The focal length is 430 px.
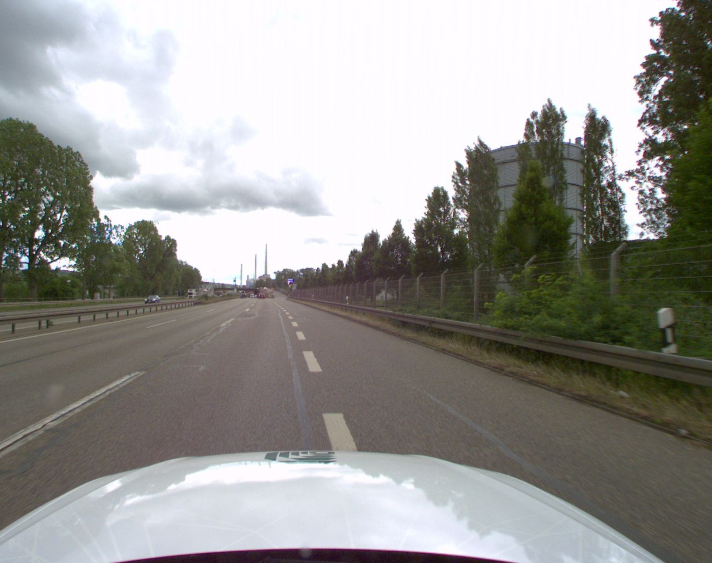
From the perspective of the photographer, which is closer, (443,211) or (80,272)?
(443,211)

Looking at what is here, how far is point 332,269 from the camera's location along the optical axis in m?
62.8

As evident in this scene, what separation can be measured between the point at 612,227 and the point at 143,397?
31.6 meters

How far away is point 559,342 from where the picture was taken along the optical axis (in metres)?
8.01

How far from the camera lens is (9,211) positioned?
46.2 m

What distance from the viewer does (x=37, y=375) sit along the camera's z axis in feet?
23.9

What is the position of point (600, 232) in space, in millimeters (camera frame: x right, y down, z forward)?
(15207, -3068, 29995)

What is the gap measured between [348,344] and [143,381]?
6.59 m

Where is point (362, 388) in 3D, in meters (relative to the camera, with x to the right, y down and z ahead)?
(0.05, 1.65, 6.75)

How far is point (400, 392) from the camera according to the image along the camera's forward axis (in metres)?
6.53

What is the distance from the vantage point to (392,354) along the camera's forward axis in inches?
424

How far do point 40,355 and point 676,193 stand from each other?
46.5 feet

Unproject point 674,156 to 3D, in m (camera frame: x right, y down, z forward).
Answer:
(5.96, -2.34, 9.22)

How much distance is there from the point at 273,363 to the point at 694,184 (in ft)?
27.4

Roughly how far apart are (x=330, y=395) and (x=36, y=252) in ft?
212

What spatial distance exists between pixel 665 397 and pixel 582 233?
2949 centimetres

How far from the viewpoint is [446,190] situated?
23.9 metres

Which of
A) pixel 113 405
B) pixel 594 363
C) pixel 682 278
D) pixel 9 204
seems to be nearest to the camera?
pixel 113 405

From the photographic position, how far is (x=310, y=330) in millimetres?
17398

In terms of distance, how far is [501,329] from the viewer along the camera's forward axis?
31.9 feet

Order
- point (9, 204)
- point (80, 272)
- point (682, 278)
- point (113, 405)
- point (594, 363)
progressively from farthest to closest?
point (80, 272), point (9, 204), point (682, 278), point (594, 363), point (113, 405)

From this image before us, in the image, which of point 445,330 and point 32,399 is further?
point 445,330

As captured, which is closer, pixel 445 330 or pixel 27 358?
pixel 27 358
